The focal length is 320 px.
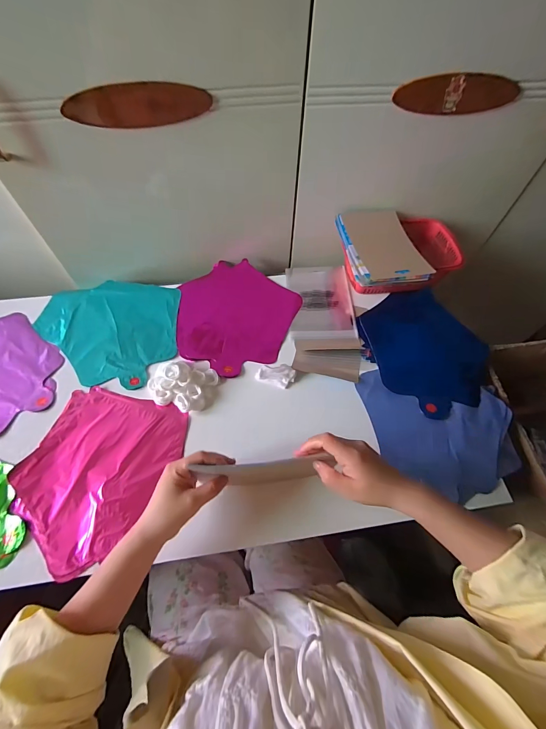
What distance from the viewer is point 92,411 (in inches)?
19.70

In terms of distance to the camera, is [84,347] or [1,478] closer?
[1,478]

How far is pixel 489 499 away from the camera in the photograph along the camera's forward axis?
0.456 metres

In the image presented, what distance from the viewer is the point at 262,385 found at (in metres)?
0.535

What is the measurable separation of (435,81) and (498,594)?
0.653m

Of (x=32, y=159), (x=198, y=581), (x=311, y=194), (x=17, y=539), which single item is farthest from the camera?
(x=311, y=194)

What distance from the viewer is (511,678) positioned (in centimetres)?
24.3

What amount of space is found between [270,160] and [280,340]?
0.357 meters

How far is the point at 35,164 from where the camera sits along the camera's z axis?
18.85 inches

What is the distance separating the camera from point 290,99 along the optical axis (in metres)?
0.576

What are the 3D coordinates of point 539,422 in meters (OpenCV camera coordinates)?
(0.617, 0.134, 0.730)

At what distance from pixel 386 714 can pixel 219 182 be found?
0.748m

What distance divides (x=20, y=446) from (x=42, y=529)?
131mm

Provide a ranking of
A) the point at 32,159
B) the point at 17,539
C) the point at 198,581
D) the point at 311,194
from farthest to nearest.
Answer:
1. the point at 311,194
2. the point at 198,581
3. the point at 32,159
4. the point at 17,539

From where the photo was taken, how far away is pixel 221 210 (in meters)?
0.656

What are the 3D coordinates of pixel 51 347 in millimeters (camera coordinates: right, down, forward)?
(-393, -29, 560)

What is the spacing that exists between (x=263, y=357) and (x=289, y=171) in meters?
0.380

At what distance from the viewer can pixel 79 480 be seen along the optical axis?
17.71 inches

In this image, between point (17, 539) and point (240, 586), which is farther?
point (240, 586)

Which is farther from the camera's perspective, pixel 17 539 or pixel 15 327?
pixel 15 327

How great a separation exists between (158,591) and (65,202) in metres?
0.688

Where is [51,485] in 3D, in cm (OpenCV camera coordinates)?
(-31.2, 17.0, 44.2)

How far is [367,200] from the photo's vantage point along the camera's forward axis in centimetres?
63.5
